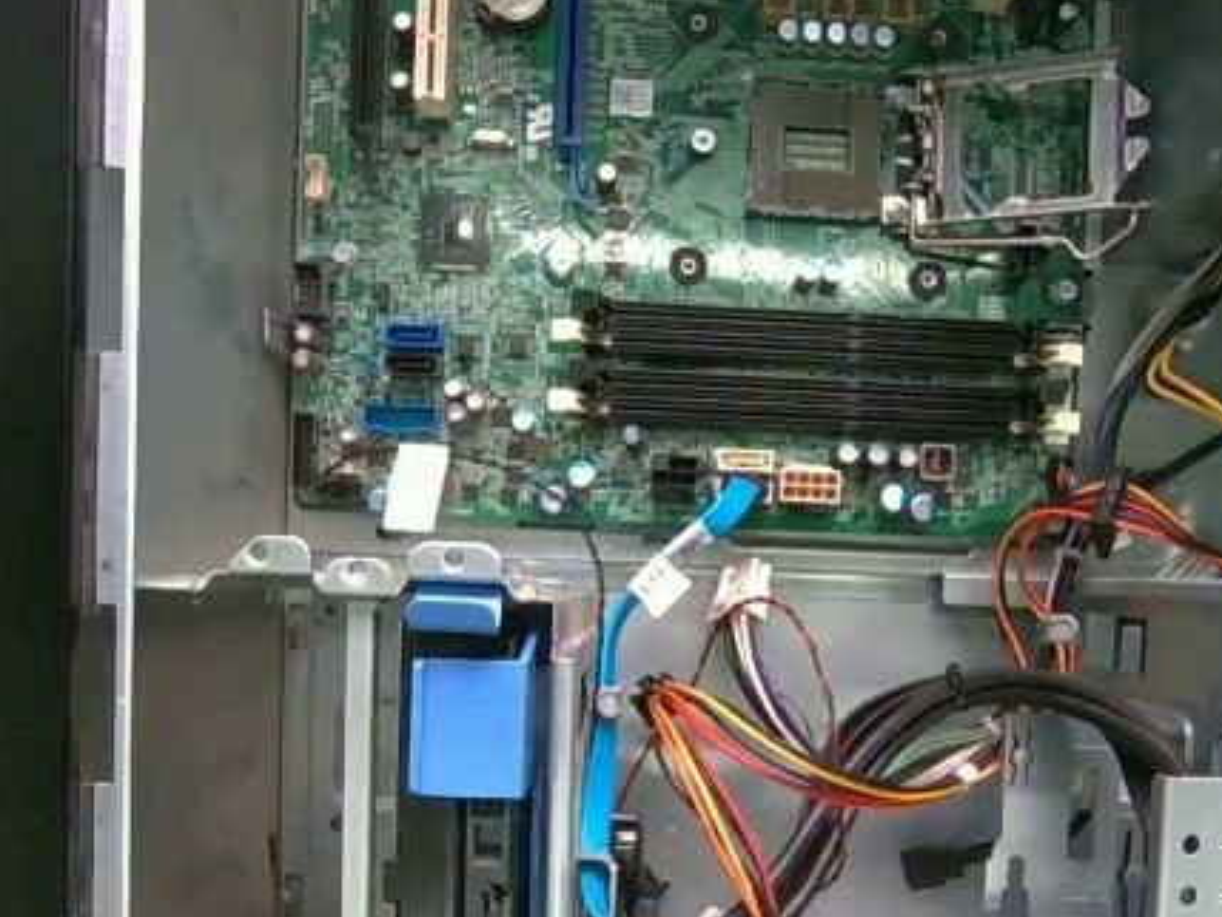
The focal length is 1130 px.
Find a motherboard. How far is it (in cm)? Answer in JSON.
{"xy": [670, 197], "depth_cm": 34.7}
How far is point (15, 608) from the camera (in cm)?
19.1
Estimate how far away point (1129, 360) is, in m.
0.35
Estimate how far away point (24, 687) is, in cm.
19.1
